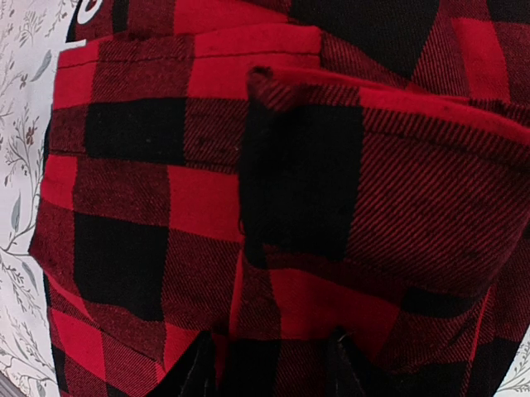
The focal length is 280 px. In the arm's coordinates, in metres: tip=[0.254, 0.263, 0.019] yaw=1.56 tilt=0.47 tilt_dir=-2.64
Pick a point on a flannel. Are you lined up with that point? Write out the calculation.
Flannel: at (201, 196)
Going straight down, the gripper lands at: (270, 341)
Gap right in the image ≈ -0.018 m
Gap up in the image ≈ 0.054 m
Image right, in the arm's axes = (cos(yaw), sin(yaw)) = (cos(1.56), sin(1.56)) = (0.011, 1.000)
Image up, in the arm's axes = (-sin(yaw), cos(yaw)) = (-1.000, 0.011)
Move = gap right × image right + gap up × image up = -0.018 × (0.011, 1.000) + 0.054 × (-1.000, 0.011) = (-0.054, -0.017) m
Goal = tip + move = (0.254, 0.263) + (-0.054, -0.017) = (0.200, 0.246) m
Distance to move = √((-0.054)² + (-0.017)²) = 0.057 m
Lined up (within 0.02 m)? 0.057 ≥ 0.02, so no
